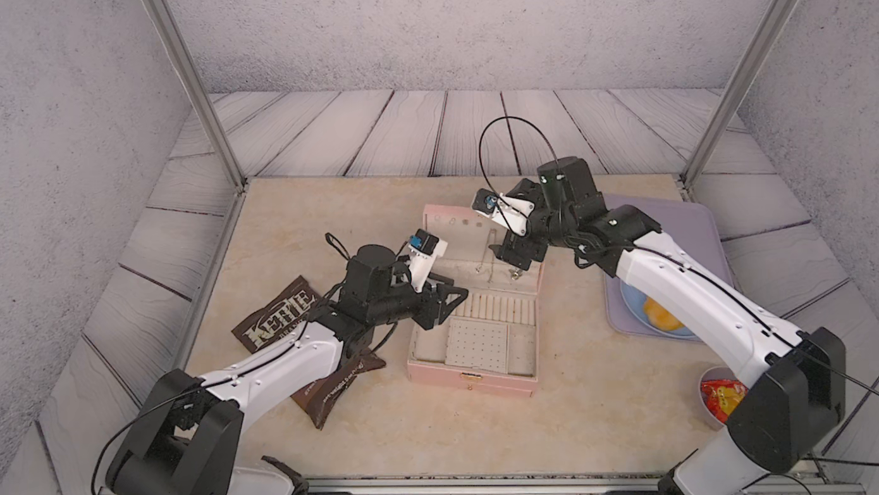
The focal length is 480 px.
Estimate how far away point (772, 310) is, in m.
0.976
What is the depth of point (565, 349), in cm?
93.2
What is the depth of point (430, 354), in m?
0.875
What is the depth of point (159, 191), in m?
0.920
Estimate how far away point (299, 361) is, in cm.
54.8
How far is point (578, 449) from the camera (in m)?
0.818
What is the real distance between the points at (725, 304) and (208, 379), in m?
0.526
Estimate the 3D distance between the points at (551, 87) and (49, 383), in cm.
103.6
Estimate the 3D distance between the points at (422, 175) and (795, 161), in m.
0.807
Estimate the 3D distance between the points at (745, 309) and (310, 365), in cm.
47.5
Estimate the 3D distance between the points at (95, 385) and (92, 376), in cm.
1.8
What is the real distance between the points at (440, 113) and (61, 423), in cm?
88.0
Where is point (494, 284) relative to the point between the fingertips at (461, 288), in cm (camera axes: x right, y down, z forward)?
7.0, 1.0, 11.5
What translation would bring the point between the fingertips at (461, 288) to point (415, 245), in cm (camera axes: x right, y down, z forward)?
-7.5, -8.0, -8.9
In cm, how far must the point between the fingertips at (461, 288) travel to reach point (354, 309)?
21.7
